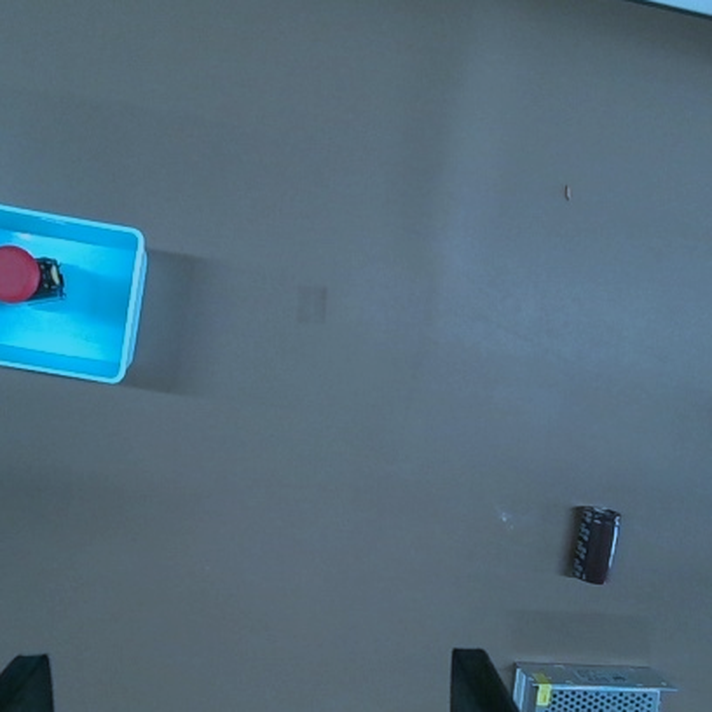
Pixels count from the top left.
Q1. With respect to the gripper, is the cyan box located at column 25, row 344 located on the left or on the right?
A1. left

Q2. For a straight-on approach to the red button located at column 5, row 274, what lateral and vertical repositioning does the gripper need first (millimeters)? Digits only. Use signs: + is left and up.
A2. [+190, +130]

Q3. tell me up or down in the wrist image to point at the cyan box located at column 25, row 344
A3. up

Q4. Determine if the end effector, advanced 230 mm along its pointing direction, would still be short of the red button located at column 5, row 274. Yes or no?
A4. yes

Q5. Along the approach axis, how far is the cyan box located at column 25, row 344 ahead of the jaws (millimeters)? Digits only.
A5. 389

